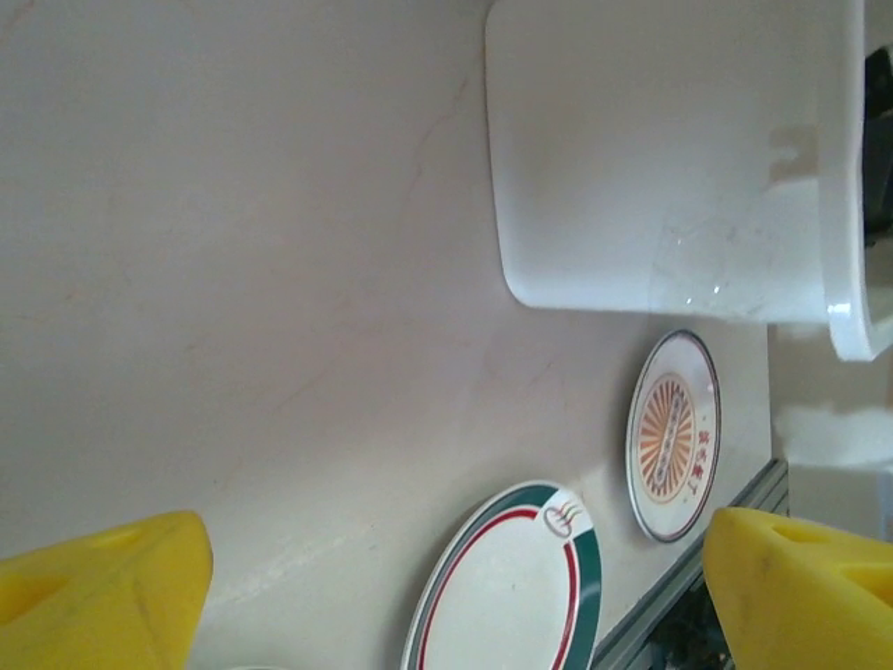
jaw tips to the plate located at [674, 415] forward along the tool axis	34 cm
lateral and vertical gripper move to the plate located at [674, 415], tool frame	20 cm right, 20 cm down
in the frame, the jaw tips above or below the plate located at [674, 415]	below
